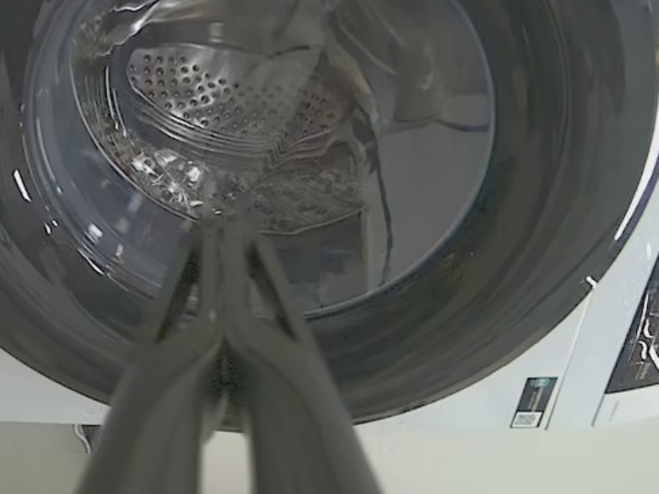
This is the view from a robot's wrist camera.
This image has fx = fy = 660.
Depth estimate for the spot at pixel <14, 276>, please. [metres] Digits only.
0.469

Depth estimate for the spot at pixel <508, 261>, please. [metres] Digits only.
0.493

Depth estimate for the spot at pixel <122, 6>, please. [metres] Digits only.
0.408

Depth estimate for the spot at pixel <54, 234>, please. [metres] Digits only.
0.474

